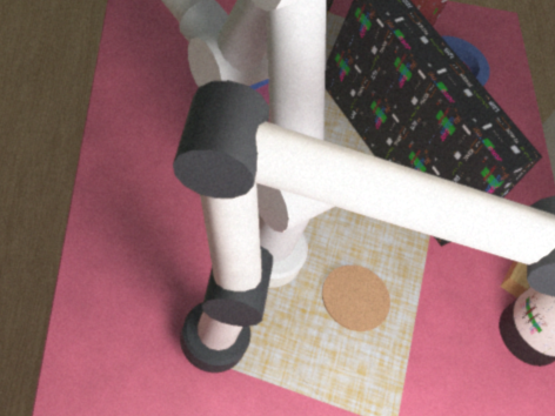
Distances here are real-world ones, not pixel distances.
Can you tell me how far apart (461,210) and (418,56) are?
0.395 metres

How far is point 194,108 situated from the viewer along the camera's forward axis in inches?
21.49

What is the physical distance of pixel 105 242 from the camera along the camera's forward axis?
36.19 inches

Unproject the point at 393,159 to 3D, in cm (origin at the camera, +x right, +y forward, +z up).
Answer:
(16.0, 104.7, 6.8)

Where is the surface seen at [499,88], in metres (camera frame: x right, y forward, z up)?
(0.353, 1.211, 0.191)

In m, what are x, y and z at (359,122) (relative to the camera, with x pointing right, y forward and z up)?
(0.117, 1.083, 0.123)

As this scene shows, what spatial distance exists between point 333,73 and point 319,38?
15.93 inches

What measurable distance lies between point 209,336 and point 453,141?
38.0 centimetres

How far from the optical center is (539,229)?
613 millimetres

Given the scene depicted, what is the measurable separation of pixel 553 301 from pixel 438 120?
0.828ft

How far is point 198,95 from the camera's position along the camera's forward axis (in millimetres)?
553

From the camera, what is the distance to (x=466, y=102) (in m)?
0.915

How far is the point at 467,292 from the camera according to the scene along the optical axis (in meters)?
1.005

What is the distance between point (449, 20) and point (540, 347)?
1.933 feet

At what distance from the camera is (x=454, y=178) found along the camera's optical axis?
0.954 metres

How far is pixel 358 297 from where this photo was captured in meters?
0.957

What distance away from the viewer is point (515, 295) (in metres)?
1.017
